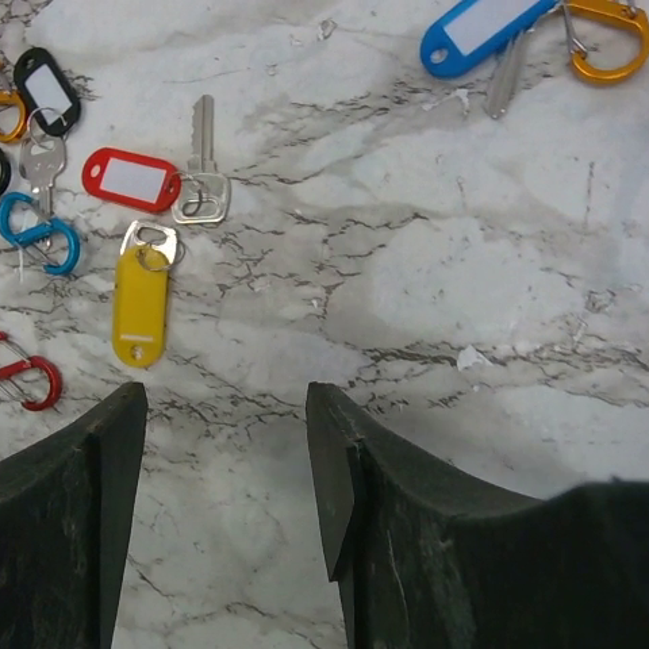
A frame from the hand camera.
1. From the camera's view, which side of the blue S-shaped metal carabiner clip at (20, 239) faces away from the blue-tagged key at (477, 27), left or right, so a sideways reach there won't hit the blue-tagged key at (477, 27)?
Left
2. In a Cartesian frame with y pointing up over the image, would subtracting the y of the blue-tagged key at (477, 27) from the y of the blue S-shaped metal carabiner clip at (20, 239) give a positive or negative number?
Negative
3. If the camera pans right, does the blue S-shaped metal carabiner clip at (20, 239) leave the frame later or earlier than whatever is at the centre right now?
Earlier
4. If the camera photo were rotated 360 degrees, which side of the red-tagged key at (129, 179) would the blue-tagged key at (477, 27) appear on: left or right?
Right
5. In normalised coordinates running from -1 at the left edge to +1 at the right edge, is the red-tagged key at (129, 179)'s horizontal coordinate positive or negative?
Negative
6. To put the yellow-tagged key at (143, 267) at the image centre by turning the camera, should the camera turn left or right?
Left
